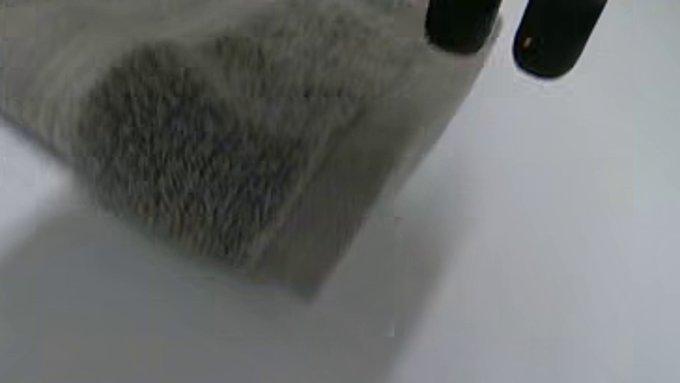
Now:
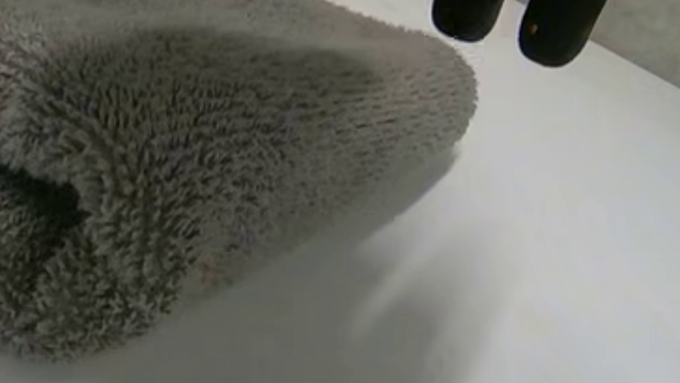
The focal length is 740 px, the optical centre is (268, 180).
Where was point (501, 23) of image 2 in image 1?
out of view
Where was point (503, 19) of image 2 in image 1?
out of view
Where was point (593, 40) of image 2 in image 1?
out of view
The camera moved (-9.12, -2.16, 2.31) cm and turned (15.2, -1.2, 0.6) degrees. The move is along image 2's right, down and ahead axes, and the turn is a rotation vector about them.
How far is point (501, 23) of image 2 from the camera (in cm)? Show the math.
In image 1: out of view, so can't triangulate
Estimated depth ≈ 58.2 cm
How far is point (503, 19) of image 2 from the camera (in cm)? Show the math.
In image 1: out of view, so can't triangulate
Estimated depth ≈ 59.2 cm
